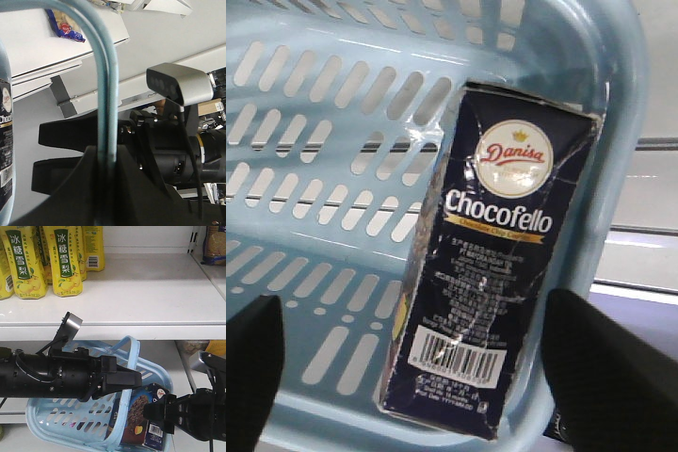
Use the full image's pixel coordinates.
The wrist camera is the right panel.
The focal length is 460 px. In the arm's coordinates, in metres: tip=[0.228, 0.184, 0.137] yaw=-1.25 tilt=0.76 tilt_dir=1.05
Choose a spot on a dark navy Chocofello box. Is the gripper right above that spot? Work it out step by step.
Dark navy Chocofello box: pixel (495, 273)
Going straight down, the gripper lands at: (454, 322)
Error right in the image ≈ 0.015 m
Error up in the image ≈ 0.015 m
Image right, in the arm's axes = (cos(yaw), sin(yaw)) = (cos(-1.25), sin(-1.25)) = (0.315, -0.949)
Image up, in the arm's axes = (-sin(yaw), cos(yaw)) = (0.949, 0.315)
Move = error right × image right + error up × image up = 0.015 × (0.315, -0.949) + 0.015 × (0.949, 0.315) = (0.019, -0.010) m
Target = tip + move = (0.228, 0.184) + (0.019, -0.010) = (0.247, 0.174) m
Length of the move = √(0.019² + (-0.010)²) = 0.021 m
Lined up (within 0.02 m)? 0.021 ≥ 0.02, so no
